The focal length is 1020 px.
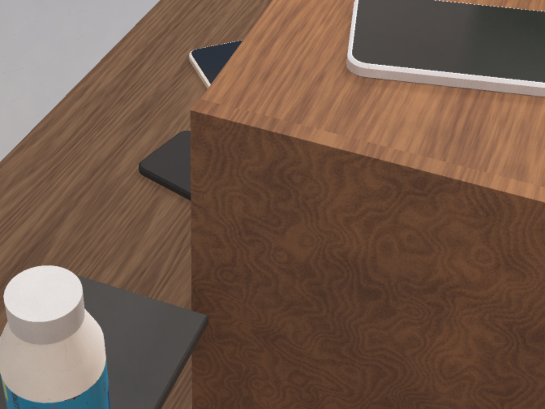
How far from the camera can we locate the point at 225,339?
0.568 m

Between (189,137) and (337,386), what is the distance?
38.5 cm

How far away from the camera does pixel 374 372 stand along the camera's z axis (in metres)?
0.541

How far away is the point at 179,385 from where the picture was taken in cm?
69.9

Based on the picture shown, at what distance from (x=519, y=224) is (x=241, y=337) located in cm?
18.1

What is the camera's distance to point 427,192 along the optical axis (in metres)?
0.453

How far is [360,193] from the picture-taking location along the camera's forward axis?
0.467 m

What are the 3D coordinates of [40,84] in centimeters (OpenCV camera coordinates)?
(-47.2, -24.3, 206.5)

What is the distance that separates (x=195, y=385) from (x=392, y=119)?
0.724 feet

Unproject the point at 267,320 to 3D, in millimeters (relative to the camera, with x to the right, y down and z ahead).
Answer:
(-3, 62, 545)

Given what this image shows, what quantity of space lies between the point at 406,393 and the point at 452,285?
87 mm

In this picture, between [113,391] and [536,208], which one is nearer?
[536,208]

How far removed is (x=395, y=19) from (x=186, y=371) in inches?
12.01

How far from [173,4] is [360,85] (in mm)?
618

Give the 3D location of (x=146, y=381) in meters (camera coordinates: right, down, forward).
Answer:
(-0.061, 0.085, 0.489)

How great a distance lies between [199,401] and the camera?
61.3 cm

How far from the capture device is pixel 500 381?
511mm

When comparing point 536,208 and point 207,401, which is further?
point 207,401

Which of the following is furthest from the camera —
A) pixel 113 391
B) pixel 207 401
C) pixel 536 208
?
pixel 207 401

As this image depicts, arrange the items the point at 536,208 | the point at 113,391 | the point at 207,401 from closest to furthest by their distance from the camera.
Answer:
the point at 536,208, the point at 113,391, the point at 207,401

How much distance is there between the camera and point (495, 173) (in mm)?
449

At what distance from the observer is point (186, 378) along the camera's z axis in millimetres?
704
